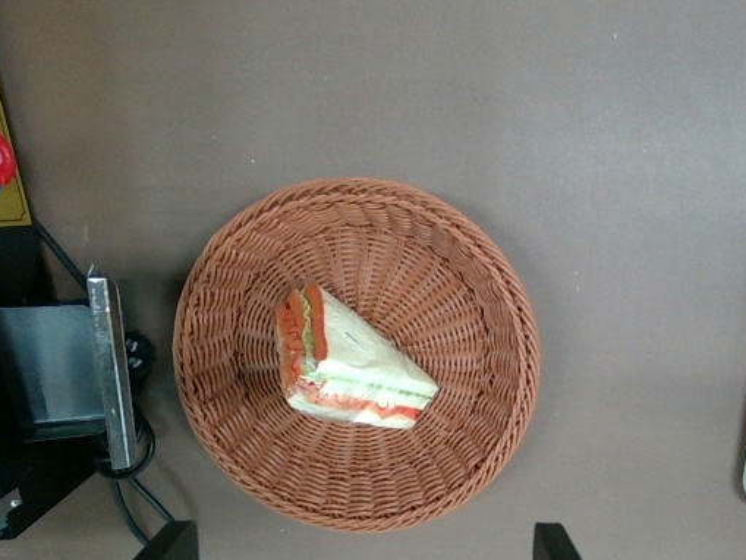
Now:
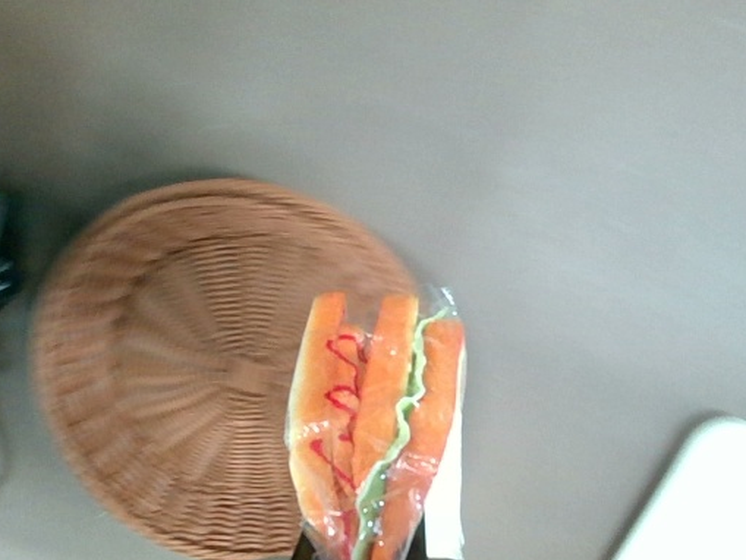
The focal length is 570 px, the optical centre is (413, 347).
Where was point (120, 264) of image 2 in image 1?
[221, 302]
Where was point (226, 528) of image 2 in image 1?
[389, 497]
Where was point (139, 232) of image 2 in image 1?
[226, 266]
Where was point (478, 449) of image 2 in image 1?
[583, 346]
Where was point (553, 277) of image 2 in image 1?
[587, 160]
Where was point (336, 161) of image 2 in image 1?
[359, 143]
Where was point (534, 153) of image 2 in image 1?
[524, 57]
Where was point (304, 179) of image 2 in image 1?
[338, 170]
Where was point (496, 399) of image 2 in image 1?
[581, 293]
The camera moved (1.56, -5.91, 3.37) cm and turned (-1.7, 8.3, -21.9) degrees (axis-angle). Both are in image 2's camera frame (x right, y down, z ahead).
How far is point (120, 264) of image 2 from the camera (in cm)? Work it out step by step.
Same point in image 1: (221, 302)
Lens distortion: small
With the camera's turn undone = (221, 302) rotated by (1.7, -8.3, 21.9) degrees = (161, 193)
Disparity in y = 193 - 264 = -71 px
Pixels from centre = 193 - 347 = -154 px
Depth = (focal length * move down - pixels from centre * move ahead) / disparity = (570 * (-5.91) - (-154) * 3.37) / (-71) = (-3368.7 - (-518.98)) / (-71) = -2849.72 / (-71) = 40.1 cm
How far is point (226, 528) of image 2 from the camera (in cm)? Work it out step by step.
Same point in image 1: (389, 497)
Lens distortion: small
With the camera's turn undone = (389, 497) rotated by (1.7, -8.3, 21.9) degrees = (255, 447)
Disparity in y = 447 - 528 = -81 px
Pixels from centre = 447 - 347 = 100 px
Depth = (focal length * move down - pixels from centre * move ahead) / disparity = (570 * (-5.91) - 100 * 3.37) / (-81) = (-3368.7 - 337) / (-81) = -3705.7 / (-81) = 45.7 cm
